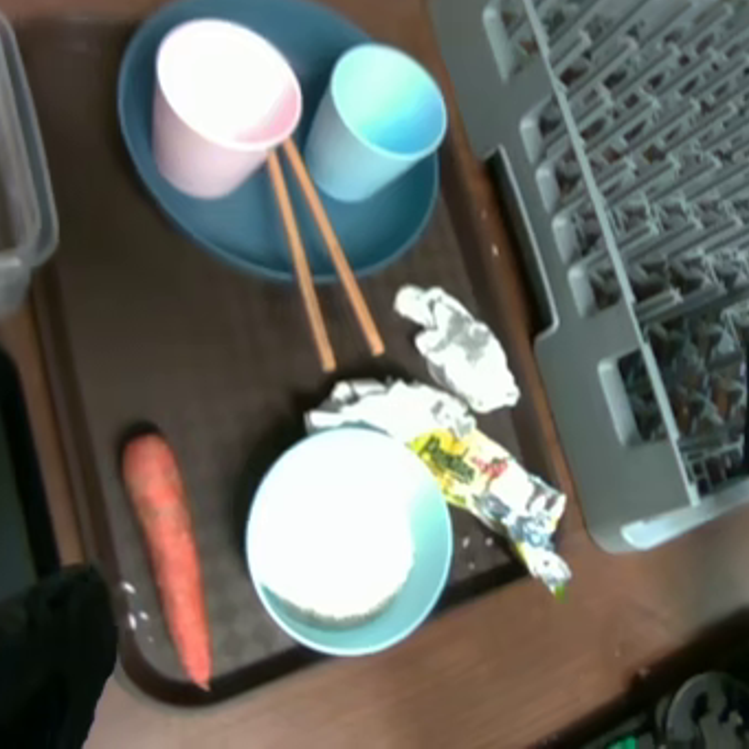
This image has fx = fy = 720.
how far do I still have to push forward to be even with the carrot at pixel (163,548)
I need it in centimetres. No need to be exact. The carrot at pixel (163,548): 21 cm.
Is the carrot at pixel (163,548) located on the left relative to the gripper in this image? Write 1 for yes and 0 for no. 1
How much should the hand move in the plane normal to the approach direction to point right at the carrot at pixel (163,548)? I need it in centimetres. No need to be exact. Shift 14 cm left and 17 cm down.
